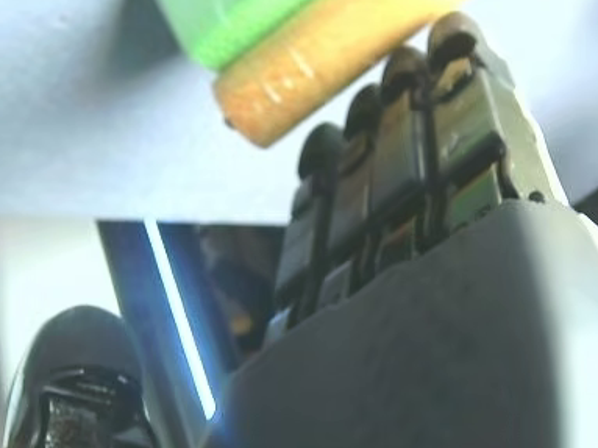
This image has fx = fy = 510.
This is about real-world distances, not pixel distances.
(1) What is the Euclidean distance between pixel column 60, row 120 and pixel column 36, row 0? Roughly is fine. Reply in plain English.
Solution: That's roughly 63 mm.
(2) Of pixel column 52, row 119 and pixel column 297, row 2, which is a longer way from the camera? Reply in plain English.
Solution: Pixel column 52, row 119 is farther.
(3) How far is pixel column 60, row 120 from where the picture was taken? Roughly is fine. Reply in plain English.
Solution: Maybe 245 mm.
